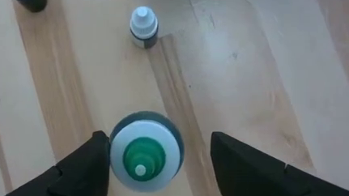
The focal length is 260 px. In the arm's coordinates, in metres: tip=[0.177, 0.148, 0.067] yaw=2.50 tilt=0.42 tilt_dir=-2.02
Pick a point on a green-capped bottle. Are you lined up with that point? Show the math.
Green-capped bottle: pixel (145, 152)
Where the gripper would land: (161, 141)
Error right in the picture: about -0.006 m
Error up in the picture: about -0.003 m
Picture right, in the arm's axes = (cos(yaw), sin(yaw)) = (cos(2.50), sin(2.50)) = (-0.801, 0.598)
Picture up, in the arm's axes = (-sin(yaw), cos(yaw)) = (-0.598, -0.801)
Move = error right * picture right + error up * picture up = -0.006 * (-0.801, 0.598) + (-0.003) * (-0.598, -0.801) = (0.007, -0.001) m
Target = tip + move = (0.177, 0.148) + (0.007, -0.001) = (0.184, 0.147) m
Length of the move = sqrt(0.007^2 + (-0.001)^2) = 0.007 m
Lined up (within 0.02 m)? 0.007 < 0.02, so yes
